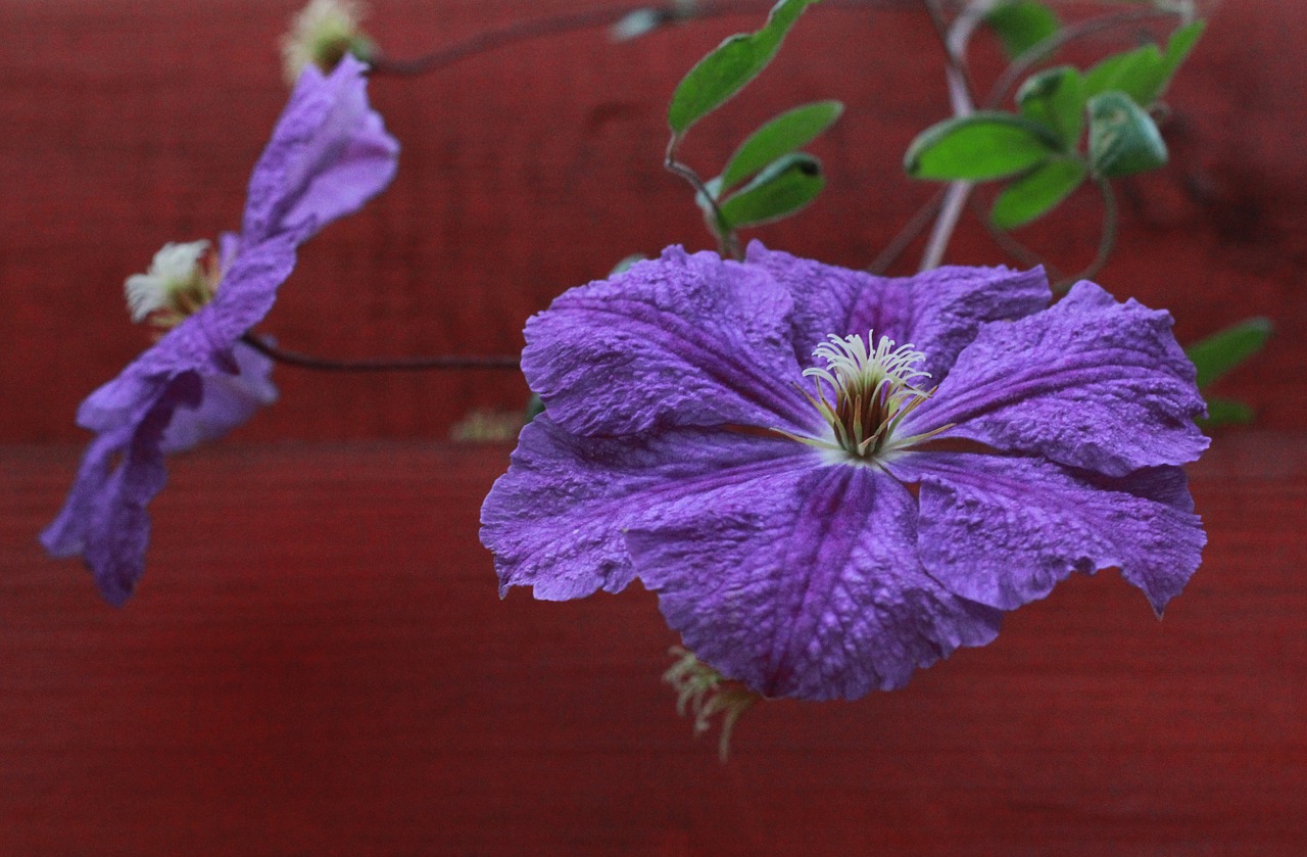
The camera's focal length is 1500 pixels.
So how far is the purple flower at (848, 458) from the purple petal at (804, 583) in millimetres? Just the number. 30
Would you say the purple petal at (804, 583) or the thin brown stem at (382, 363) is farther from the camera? thin brown stem
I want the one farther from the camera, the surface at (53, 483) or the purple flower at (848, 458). surface at (53, 483)
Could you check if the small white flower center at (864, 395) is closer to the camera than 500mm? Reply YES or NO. YES
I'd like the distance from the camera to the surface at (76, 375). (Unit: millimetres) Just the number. 312
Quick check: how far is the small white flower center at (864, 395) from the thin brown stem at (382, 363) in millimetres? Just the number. 87
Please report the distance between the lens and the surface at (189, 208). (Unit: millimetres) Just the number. 322
